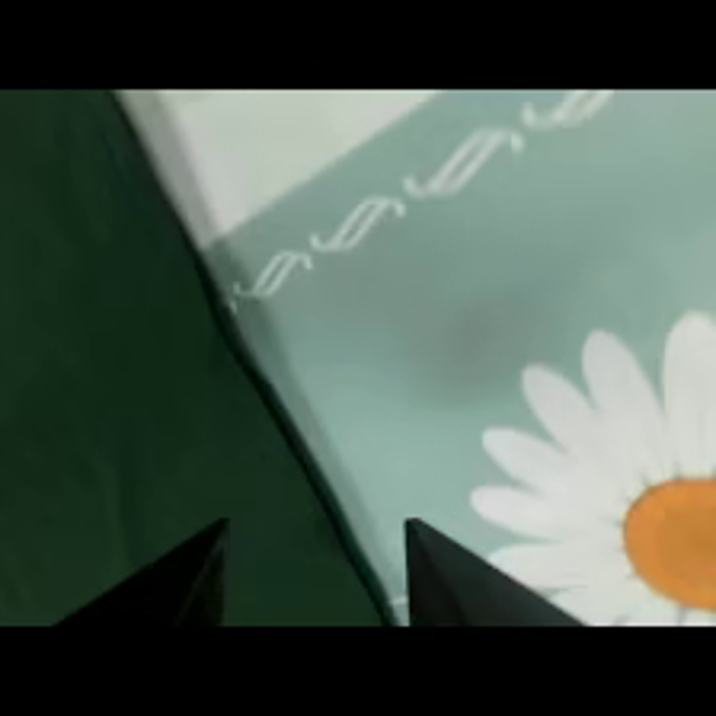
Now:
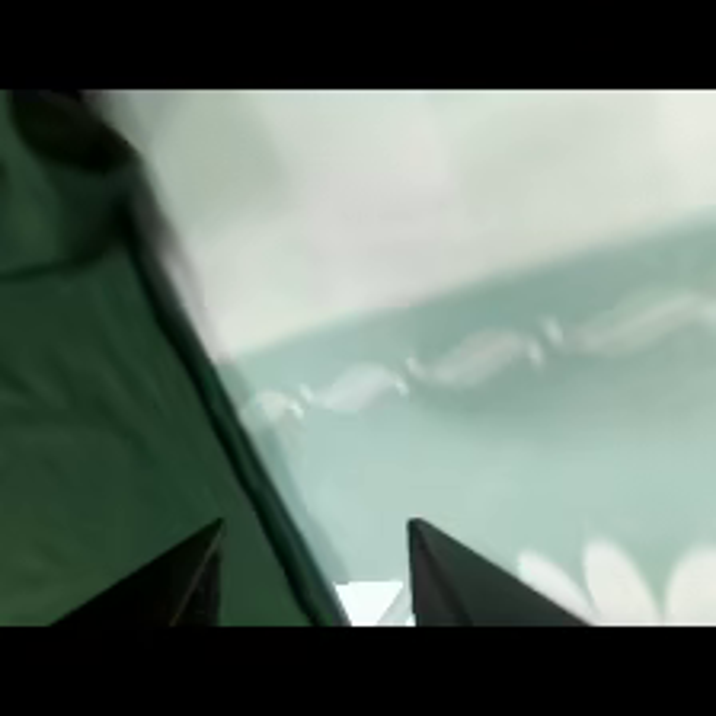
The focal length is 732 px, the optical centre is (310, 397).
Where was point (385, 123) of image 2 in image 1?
out of view
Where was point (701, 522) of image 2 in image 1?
[689, 267]
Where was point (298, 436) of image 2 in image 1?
[303, 290]
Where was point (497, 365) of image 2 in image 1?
[481, 153]
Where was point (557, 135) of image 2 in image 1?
out of view
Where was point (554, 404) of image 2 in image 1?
[537, 178]
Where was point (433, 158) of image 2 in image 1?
out of view
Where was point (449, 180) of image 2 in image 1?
out of view
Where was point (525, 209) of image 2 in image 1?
out of view
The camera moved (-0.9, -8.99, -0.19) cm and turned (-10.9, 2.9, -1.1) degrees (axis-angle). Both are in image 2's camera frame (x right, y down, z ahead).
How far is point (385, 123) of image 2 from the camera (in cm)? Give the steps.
Match in image 1: out of view, so can't triangulate
Depth by eye ≈ 16.7 cm
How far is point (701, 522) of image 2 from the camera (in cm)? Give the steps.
Match in image 1: (689, 267)
Lens distortion: small
Without the rotation = (689, 267) rotated by (10.9, -2.9, 1.1) degrees = (665, 129)
Shift in y = 129 - 522 = -393 px
Pixels from centre = 129 - 397 = -268 px
Depth = (focal length · move down - pixels from centre · move ahead) / shift = (732 · (-8.99) - (-268) · (-0.19)) / (-393) = (-6580.68 - 50.92) / (-393) = -6631.6 / (-393) = 16.9 cm
